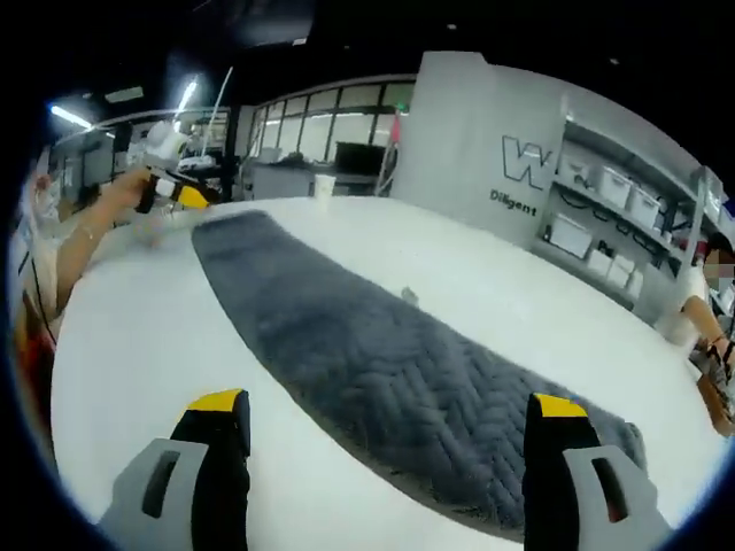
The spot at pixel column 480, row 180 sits 228.5 centimetres from the camera.
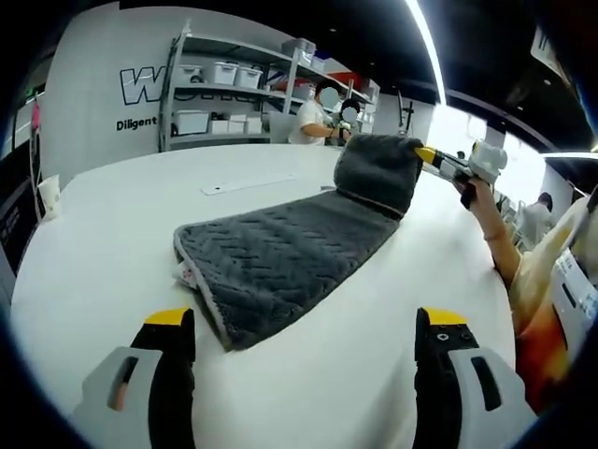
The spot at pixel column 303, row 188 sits 46.1 centimetres from the camera.
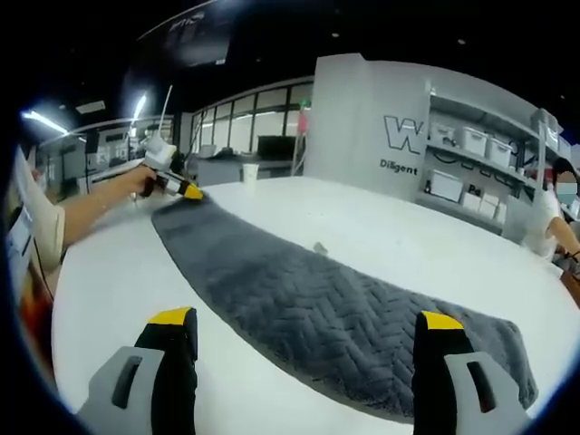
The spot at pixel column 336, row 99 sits 233.0 centimetres from the camera.
